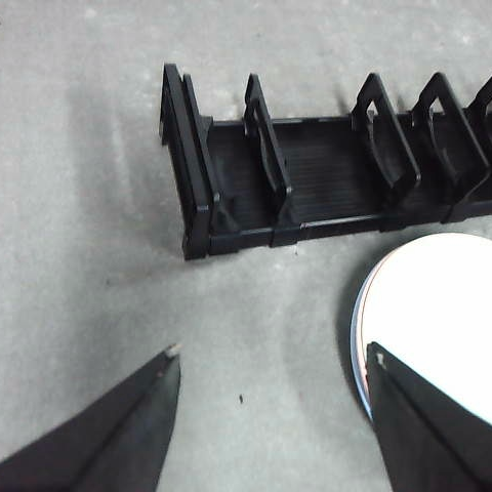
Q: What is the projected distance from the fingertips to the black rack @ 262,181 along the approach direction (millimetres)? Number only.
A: 282
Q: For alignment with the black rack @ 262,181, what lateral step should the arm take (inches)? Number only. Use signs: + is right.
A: -0.4
